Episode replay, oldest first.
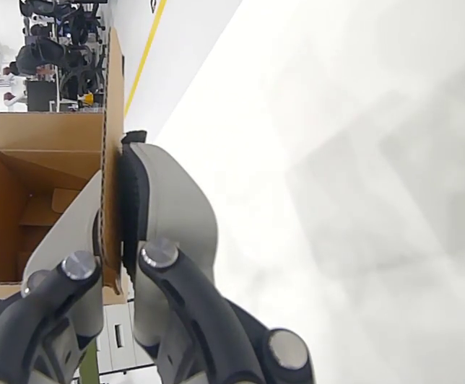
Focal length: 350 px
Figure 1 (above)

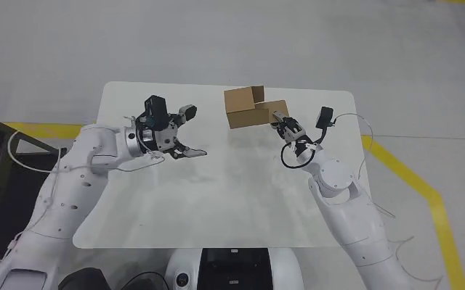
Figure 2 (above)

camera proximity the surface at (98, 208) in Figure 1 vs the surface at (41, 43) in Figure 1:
the surface at (98, 208) in Figure 1
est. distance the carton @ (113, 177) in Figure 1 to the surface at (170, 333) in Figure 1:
5 cm
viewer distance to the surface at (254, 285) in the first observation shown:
39 cm
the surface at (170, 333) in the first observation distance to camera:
8 cm
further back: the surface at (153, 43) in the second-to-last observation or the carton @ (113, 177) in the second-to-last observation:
the surface at (153, 43) in the second-to-last observation
